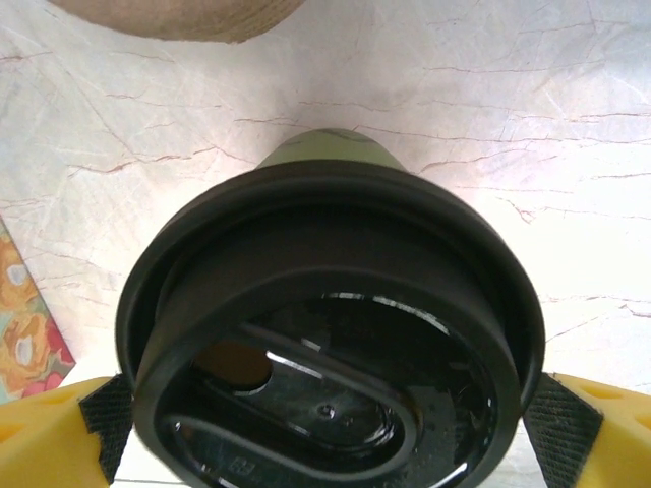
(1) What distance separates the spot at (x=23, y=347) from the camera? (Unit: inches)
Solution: 7.9in
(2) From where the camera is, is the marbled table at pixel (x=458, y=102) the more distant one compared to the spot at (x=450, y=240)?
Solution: yes
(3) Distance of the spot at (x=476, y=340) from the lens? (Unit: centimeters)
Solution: 6.4cm
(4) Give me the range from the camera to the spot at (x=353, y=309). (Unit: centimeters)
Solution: 6.3cm
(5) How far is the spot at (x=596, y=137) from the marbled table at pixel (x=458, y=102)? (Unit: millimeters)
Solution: 62mm
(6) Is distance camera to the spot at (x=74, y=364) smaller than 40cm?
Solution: yes
